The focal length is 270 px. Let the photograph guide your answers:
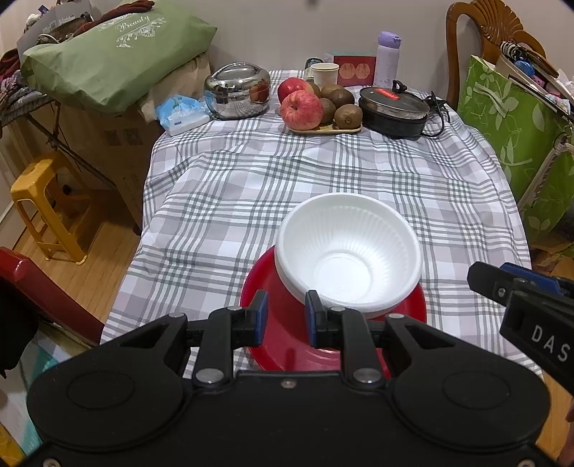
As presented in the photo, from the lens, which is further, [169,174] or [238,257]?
[169,174]

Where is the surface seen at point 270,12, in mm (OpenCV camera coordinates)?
(-63, -726, 653)

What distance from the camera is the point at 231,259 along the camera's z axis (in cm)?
33.0

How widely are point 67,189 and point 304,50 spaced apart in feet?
5.607

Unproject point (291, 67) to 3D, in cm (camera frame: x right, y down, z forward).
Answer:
(0.6, -58.2, 81.0)

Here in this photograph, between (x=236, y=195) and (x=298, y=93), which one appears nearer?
(x=236, y=195)

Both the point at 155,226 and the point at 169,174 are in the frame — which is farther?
the point at 169,174

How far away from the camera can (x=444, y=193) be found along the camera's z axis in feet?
1.320

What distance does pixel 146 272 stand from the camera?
1.050 feet

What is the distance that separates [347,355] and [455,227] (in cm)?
36.7

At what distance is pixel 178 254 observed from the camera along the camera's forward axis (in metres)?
0.333

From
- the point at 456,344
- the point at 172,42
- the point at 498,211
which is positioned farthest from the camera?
the point at 172,42

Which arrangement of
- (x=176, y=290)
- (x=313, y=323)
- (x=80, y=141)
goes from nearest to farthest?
(x=313, y=323)
(x=176, y=290)
(x=80, y=141)

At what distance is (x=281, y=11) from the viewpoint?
0.648m

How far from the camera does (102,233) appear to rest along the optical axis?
1.140 m

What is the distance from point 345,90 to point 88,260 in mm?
1302

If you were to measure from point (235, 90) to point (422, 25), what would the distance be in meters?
0.680

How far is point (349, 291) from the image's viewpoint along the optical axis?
262 mm

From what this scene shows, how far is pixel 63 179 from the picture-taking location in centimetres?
126.1

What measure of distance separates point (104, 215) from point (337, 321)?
1.517m

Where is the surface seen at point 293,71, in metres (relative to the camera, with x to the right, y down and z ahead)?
(0.014, -0.557, 0.799)

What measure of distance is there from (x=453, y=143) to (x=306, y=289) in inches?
19.86

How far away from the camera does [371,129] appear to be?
520mm
